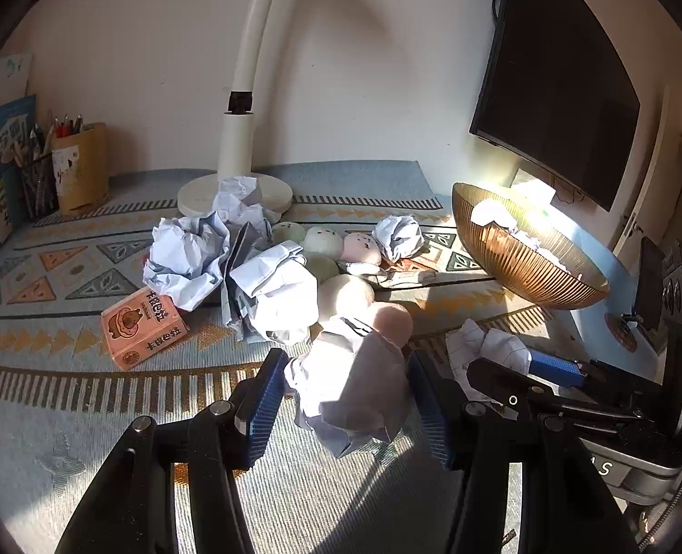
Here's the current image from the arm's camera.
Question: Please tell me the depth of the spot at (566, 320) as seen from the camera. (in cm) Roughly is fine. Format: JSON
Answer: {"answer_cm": 28}

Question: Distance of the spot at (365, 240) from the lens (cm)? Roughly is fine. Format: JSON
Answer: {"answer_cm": 26}

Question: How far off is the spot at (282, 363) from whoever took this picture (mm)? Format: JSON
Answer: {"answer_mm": 109}

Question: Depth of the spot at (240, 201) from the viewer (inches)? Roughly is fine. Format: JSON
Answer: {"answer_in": 9}

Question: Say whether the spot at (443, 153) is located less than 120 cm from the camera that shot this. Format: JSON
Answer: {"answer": true}

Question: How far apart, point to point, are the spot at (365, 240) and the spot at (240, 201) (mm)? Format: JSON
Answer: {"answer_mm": 122}

